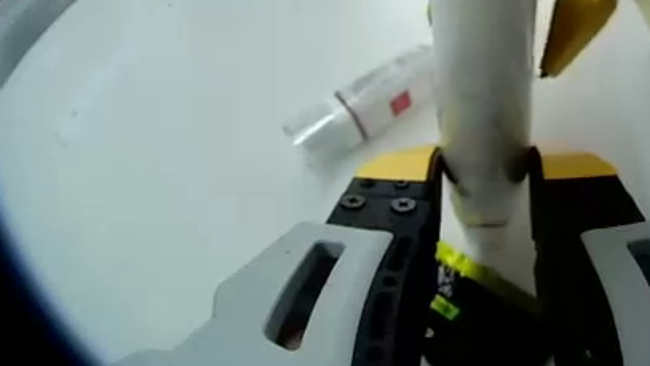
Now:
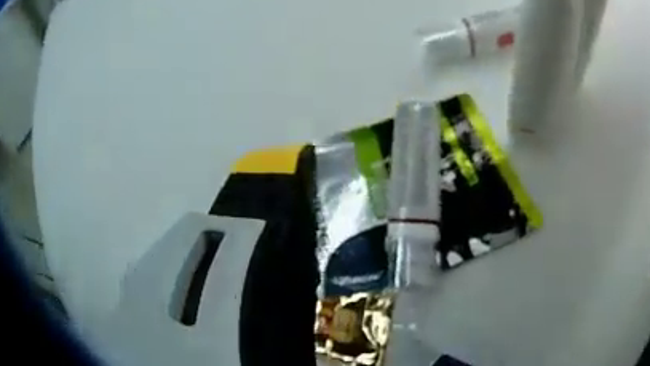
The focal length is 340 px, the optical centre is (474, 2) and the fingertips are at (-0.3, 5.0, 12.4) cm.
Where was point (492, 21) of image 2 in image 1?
[374, 85]
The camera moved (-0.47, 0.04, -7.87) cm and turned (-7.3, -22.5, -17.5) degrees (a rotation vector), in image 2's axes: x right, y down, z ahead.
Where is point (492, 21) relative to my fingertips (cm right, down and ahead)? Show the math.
In image 1: (374, 85)
Lens distortion: small
Without the rotation = (374, 85) rotated by (7.3, 22.5, 17.5) degrees = (497, 26)
Shift in x = 497 - 492 = 5 px, too small to triangulate
Estimated depth ≈ 28.4 cm
Right of the camera = (x - centre x) × depth / focal length = (492 - 474) × 28.4 / 340 = 1.5 cm
Down from the camera = (y - centre y) × depth / focal length = (21 - 2) × 28.4 / 340 = 1.6 cm
From the fingertips = (right, down, depth) - fingertips = (1.5, 1.6, 28.4) - (-0.3, 5.0, 12.4) = (1.8, -3.4, 16.0) cm
Between the fingers? no
